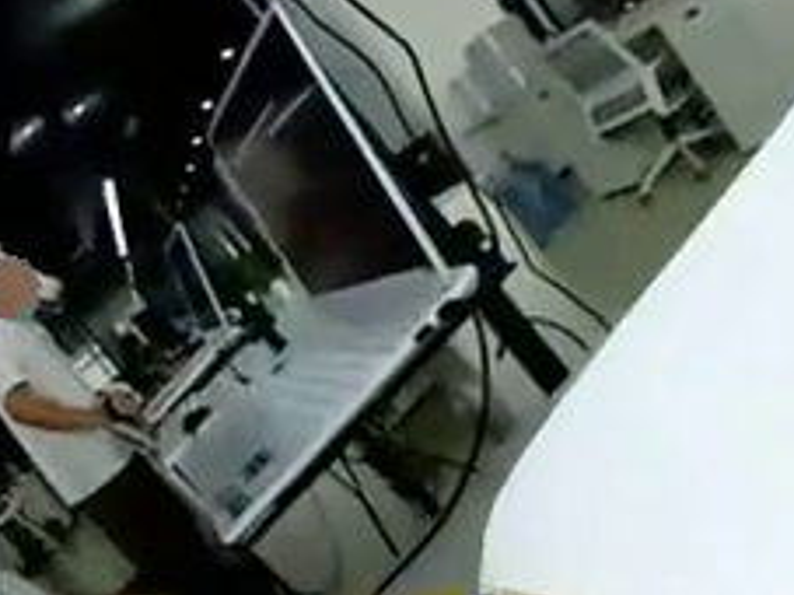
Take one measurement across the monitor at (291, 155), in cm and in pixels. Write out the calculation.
Physical size ~ 21.6 cm
Opposite edges: (238, 72), (373, 281)
Size in pixels = sqrt((373 - 238)**2 + (281 - 72)**2) = 249 px
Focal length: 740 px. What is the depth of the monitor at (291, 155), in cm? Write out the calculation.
Distance = focal length * physical size / size in pixels = 740 * 21.6 / 249 = 64.2 cm
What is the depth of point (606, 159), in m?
3.521
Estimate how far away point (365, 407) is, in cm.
48.6
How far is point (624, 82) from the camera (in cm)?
309.8
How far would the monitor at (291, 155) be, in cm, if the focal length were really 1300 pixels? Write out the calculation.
Distance = focal length * physical size / size in pixels = 1300 * 21.6 / 249 = 112.8 cm
